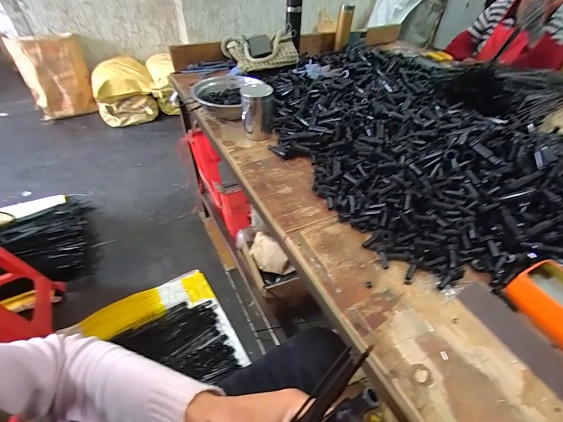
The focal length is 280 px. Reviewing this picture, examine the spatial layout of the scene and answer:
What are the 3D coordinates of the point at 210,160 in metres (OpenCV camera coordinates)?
(-0.323, -0.231, 1.282)

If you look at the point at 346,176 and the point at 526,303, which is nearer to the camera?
the point at 526,303

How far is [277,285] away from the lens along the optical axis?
40.14 inches

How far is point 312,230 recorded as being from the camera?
52.3cm

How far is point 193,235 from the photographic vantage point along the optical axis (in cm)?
141.8

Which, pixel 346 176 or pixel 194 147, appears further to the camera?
pixel 194 147

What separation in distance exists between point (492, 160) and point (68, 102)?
2609 millimetres

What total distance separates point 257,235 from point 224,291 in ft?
1.157

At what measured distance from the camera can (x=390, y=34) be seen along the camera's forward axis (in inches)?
53.70

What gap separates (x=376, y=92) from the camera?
76.5 cm

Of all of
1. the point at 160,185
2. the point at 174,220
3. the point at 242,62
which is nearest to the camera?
the point at 242,62

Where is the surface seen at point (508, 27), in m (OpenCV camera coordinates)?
(0.998, -0.806, 1.242)

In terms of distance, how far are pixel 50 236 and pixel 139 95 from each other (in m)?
1.230

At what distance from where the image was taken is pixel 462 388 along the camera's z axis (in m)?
0.348

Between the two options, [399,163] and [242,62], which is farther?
[242,62]

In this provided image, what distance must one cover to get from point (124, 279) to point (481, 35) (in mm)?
2024

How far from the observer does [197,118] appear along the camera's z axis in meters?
0.858

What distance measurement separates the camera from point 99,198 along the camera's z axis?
1.630 m

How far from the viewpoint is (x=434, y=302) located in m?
0.426

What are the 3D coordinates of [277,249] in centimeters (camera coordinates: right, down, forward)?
(-1.5, 14.1, 104.4)

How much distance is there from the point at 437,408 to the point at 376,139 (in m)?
0.498

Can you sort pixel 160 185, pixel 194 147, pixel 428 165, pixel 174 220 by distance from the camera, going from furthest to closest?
pixel 160 185 → pixel 174 220 → pixel 194 147 → pixel 428 165

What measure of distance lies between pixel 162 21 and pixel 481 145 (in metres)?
2.346
